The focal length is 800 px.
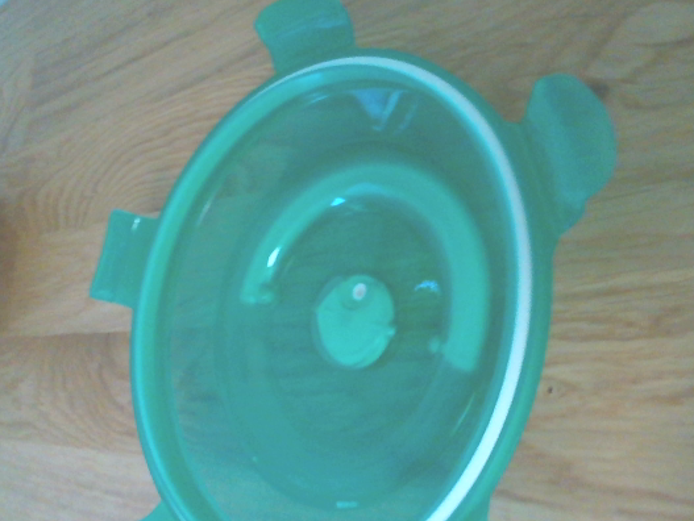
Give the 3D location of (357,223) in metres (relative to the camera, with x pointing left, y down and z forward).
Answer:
(-0.004, -0.012, 0.265)

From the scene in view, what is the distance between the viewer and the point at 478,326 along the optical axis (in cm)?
22.5

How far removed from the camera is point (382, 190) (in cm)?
25.5

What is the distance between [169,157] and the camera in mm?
349

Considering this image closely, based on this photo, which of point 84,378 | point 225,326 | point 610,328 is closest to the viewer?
point 610,328

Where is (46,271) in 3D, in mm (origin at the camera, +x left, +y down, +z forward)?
(150, 6, 403)

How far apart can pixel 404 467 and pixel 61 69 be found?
289mm

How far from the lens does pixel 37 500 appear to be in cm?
38.5

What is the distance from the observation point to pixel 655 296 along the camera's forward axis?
209 millimetres

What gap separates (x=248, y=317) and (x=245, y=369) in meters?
0.018

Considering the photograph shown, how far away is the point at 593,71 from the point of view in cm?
22.7

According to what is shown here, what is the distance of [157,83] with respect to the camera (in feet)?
1.180

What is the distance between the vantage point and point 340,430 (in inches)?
10.13

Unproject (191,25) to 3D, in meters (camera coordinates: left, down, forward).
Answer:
(0.067, -0.102, 0.348)

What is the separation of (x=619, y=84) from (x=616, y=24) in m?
0.017

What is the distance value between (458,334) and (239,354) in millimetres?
90

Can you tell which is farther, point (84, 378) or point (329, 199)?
point (84, 378)

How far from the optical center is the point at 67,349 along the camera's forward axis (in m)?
0.383

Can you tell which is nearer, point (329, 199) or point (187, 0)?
point (329, 199)

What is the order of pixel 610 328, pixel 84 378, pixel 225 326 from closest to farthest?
pixel 610 328
pixel 225 326
pixel 84 378

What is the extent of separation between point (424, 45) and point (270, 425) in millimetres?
138

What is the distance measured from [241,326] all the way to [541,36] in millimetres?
139

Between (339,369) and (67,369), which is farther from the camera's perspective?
(67,369)
